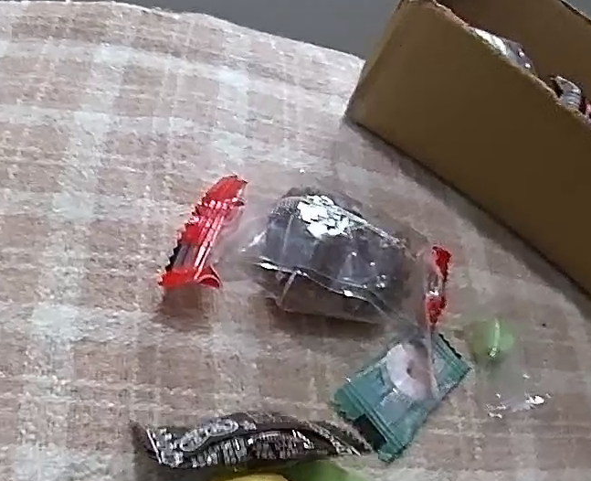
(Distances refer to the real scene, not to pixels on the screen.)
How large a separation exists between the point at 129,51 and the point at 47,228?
0.09m

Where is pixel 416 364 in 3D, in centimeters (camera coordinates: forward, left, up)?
(16.1, -3.6, -3.6)

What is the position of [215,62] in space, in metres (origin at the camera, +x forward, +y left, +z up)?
(0.221, 0.032, 0.074)

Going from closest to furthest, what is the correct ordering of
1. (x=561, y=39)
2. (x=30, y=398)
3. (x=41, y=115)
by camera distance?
(x=30, y=398), (x=41, y=115), (x=561, y=39)

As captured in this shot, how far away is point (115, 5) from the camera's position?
22.1 cm

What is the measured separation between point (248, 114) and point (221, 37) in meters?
0.05

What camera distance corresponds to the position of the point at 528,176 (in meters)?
0.20

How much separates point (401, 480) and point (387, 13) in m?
0.67

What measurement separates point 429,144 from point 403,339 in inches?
3.50

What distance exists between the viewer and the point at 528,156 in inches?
7.82

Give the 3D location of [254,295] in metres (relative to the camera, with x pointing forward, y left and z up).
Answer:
(0.160, 0.012, -0.016)

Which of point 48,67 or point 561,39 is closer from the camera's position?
point 48,67

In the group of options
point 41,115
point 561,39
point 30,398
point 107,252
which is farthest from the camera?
point 561,39

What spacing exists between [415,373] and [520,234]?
0.325 feet

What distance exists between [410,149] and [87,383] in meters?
0.15

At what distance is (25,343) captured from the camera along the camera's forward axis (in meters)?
0.13

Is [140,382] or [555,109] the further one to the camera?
[555,109]

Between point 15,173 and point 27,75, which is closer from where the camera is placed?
point 15,173

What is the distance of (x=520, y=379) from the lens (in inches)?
7.15

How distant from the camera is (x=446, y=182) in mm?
229

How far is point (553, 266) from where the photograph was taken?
0.23 metres

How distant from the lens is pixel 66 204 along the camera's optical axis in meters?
0.16

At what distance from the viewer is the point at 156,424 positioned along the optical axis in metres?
0.13
